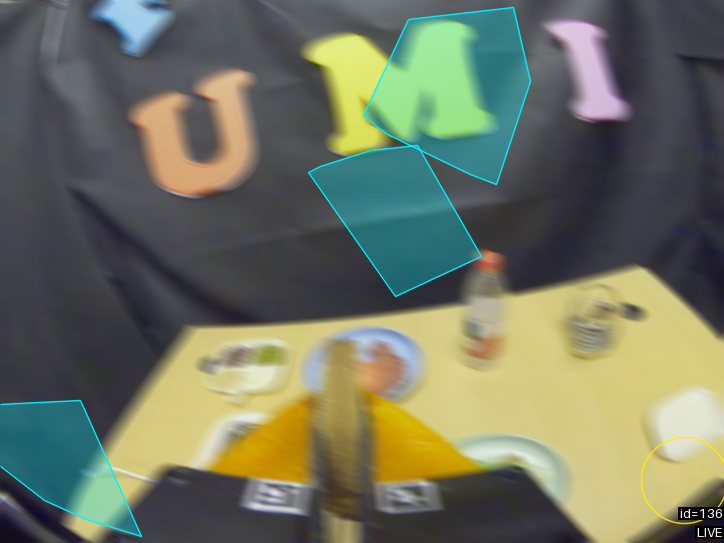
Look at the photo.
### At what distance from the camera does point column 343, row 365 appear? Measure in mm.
150

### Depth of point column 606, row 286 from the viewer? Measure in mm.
616

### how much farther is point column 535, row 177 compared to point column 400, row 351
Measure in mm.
92

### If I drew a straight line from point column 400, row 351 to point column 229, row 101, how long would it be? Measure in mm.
727

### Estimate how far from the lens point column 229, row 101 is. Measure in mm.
640

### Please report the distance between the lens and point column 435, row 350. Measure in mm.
618

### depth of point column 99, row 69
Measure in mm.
537

